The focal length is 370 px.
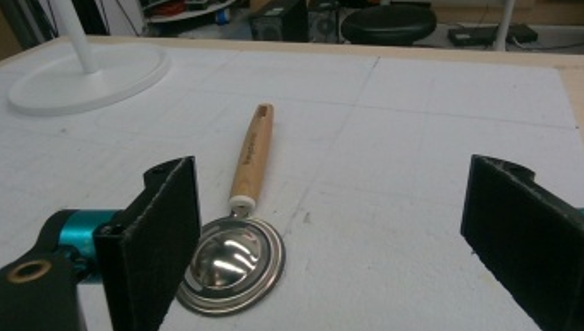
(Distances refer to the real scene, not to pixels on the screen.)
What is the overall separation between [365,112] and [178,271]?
1.028ft

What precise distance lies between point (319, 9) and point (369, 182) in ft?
5.993

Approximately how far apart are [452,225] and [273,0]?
2.083 m

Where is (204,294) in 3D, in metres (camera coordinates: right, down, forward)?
(-0.052, 0.076, 0.220)

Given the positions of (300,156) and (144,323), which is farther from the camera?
(300,156)

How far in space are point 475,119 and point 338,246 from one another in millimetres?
197

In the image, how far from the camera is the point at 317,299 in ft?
0.701

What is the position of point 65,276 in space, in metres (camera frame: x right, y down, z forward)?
(-0.036, 0.018, 0.059)

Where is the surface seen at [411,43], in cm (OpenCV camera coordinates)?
(38.5, -39.0, 118.9)

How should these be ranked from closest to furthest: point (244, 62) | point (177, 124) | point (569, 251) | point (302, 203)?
point (569, 251), point (302, 203), point (177, 124), point (244, 62)

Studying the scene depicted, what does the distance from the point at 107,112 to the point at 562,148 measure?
0.456 metres

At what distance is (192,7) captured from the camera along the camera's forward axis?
3112mm

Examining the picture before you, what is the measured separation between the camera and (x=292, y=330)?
0.200 metres

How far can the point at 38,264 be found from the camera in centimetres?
6.2

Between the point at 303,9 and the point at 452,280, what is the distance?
2.098 meters

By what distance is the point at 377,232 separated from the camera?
0.248 meters

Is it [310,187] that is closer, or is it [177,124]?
[310,187]

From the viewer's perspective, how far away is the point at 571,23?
82.82 inches

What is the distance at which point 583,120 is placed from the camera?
1.077ft

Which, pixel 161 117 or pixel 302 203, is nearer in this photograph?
pixel 302 203

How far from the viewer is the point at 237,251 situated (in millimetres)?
242

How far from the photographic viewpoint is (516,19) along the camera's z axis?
220.4cm

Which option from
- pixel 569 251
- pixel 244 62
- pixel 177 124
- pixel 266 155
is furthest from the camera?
pixel 244 62
